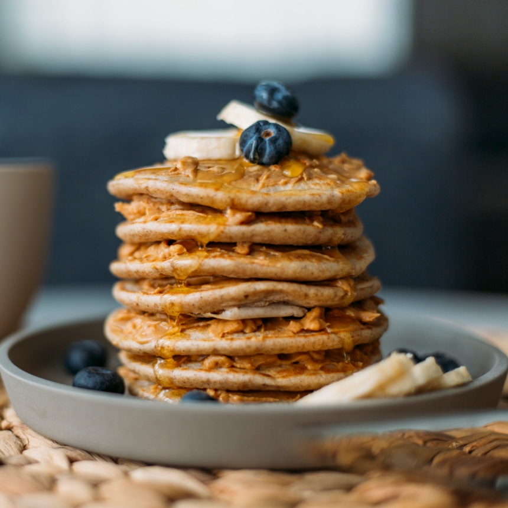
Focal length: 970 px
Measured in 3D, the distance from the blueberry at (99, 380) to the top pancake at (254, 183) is 0.089 m.
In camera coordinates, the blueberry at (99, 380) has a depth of 0.343 m.
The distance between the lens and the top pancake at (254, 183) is 0.323 m.
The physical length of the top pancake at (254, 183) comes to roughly 0.090 m.
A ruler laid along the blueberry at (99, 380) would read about 0.018 m.
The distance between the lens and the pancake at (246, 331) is 0.322 m.
